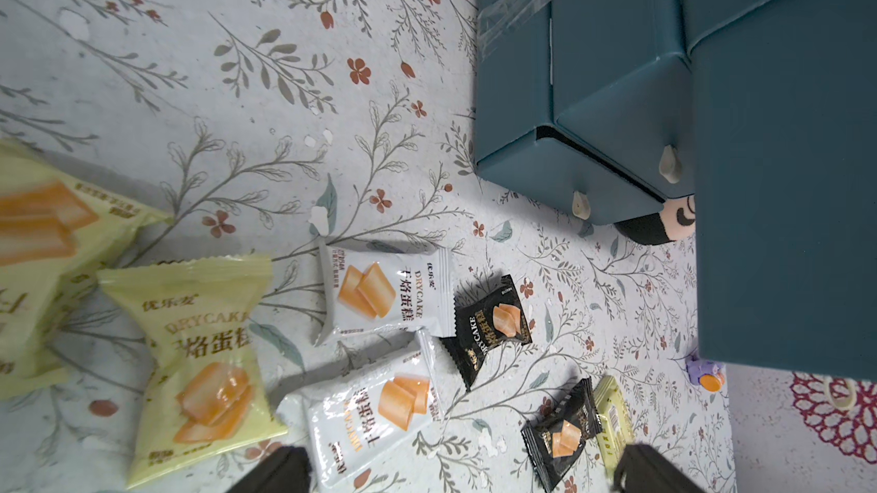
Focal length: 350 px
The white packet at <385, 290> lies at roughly 20cm from the camera.
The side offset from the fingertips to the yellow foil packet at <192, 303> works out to 11cm to the left.
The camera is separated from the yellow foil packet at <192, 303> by 13cm.
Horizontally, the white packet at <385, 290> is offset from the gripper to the left.
